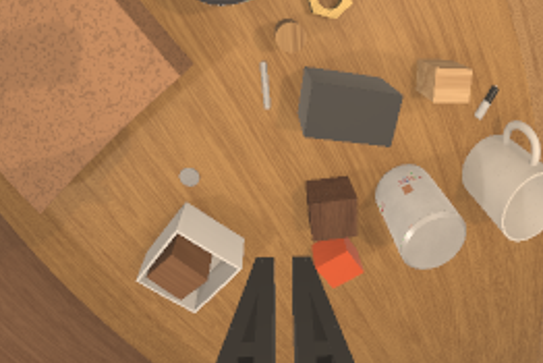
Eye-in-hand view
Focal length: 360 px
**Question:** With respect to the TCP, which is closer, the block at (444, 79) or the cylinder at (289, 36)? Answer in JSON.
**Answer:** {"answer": "cylinder"}

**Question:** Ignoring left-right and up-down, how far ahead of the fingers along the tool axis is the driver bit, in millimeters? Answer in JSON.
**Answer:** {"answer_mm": 297}

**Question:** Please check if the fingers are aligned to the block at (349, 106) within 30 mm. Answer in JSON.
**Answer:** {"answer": false}

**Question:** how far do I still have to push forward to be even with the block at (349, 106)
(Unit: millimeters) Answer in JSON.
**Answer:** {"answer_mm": 233}

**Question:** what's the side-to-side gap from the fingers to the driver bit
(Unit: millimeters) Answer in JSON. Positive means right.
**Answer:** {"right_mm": -14}

